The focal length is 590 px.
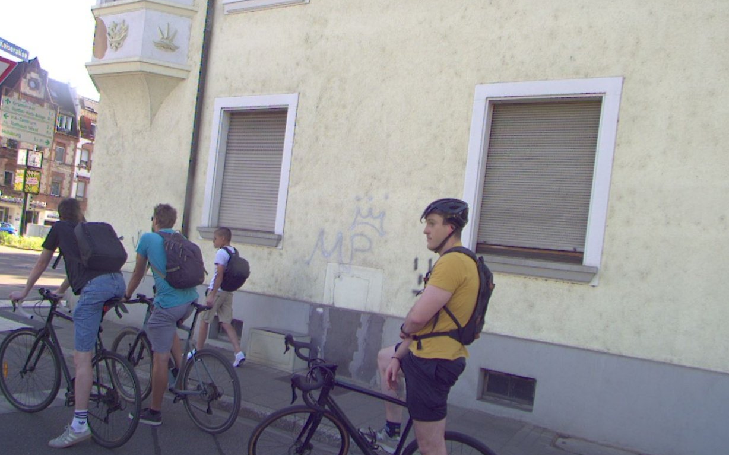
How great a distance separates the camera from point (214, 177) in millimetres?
8769

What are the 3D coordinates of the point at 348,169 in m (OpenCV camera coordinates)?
(-0.22, -0.73, 7.72)

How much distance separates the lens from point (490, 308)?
330 cm

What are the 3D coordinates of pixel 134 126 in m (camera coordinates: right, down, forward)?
(-3.87, -1.64, 9.66)

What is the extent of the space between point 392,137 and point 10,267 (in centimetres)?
1687

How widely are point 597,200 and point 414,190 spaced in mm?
2042

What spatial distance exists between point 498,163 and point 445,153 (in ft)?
2.03

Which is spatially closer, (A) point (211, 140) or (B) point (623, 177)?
(B) point (623, 177)

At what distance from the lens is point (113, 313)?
14.3 ft

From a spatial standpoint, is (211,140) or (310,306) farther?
(211,140)

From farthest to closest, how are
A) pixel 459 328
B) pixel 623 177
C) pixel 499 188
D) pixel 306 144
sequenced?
pixel 306 144 → pixel 499 188 → pixel 623 177 → pixel 459 328

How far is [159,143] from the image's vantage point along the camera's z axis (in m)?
9.34

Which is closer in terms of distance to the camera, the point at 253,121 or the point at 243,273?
the point at 243,273

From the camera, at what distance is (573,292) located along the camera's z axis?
6.36 m

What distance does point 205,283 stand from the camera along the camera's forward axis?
4.98 meters

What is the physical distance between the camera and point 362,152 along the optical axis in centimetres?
764

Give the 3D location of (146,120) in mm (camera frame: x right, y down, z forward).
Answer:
(-3601, -1710, 9517)

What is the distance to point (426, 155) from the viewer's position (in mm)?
7253

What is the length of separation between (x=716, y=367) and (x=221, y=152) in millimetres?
6699

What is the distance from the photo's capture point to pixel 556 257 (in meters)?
6.62

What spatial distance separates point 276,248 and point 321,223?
2.57ft

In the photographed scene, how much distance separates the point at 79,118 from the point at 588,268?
70.0 meters

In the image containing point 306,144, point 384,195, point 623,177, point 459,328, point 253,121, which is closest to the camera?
point 459,328
